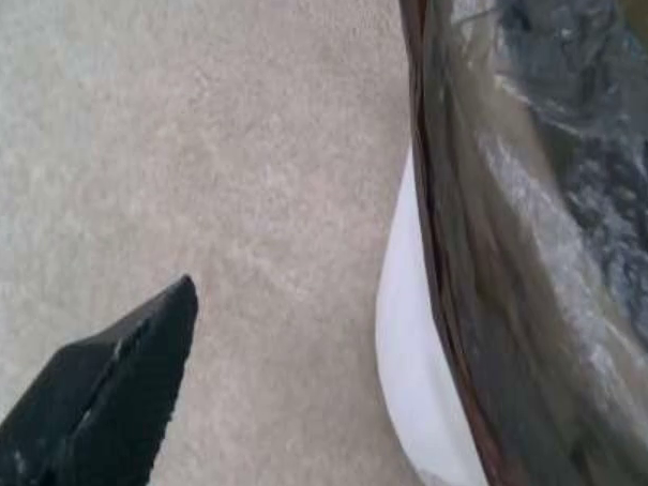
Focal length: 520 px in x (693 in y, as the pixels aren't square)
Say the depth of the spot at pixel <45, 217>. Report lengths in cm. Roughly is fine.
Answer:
37 cm
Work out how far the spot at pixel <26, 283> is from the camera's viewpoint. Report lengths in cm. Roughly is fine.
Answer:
35 cm
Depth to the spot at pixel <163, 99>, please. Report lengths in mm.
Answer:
403 mm
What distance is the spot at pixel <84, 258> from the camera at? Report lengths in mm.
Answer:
359 mm
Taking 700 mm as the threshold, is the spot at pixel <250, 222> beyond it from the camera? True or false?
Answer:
false
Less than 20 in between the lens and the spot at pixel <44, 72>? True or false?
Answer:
true
